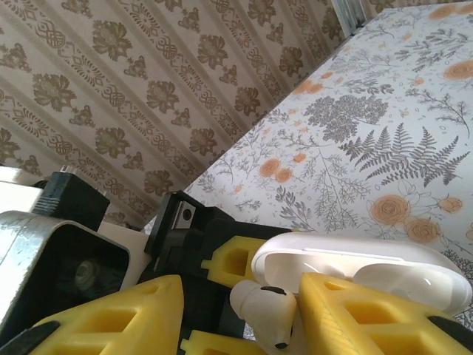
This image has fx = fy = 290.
The earbud is located 0.4 inches from the end effector's fingertips.
